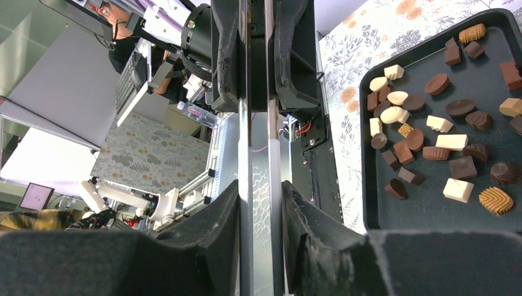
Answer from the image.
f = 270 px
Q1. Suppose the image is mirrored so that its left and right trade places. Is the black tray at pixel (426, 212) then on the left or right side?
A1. left

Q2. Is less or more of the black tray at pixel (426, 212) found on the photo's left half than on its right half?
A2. less

